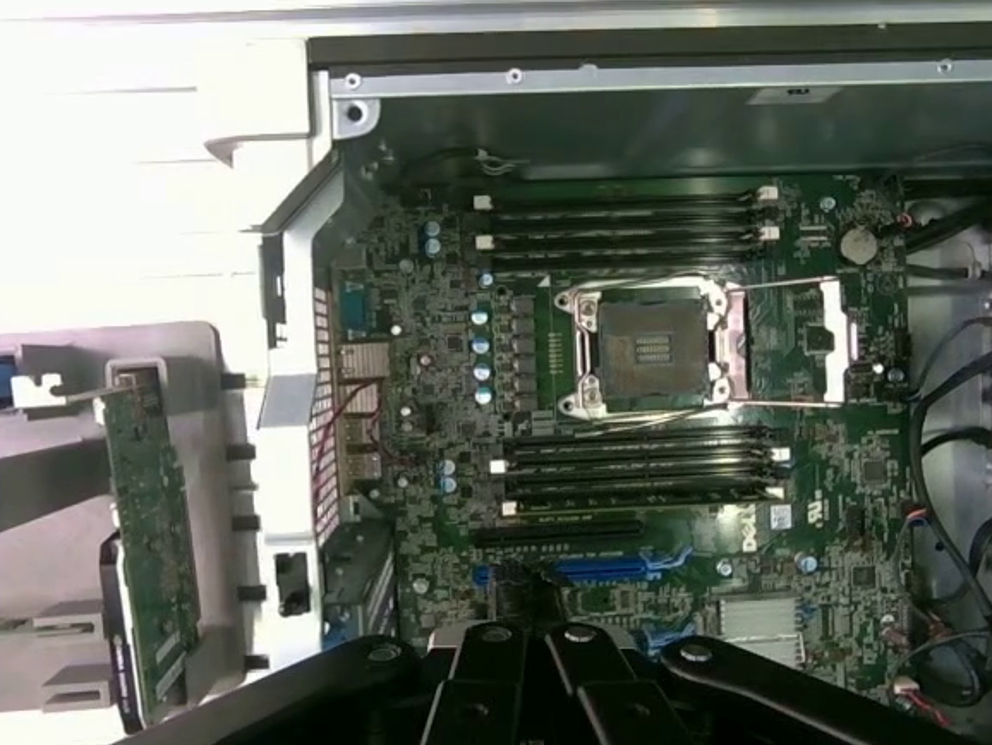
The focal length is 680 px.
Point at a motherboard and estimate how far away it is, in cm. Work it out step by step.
Location: (635, 385)
Endpoints: (340, 436), (901, 436)
Apparent size = 901 - 340 = 561 px
Actual size ≈ 30.2 cm
Distance = focal length · actual size / apparent size = 680 · 30.2 / 561 = 36.6 cm
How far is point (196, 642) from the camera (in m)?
0.350
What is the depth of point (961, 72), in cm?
21.2
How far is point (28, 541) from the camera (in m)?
0.367
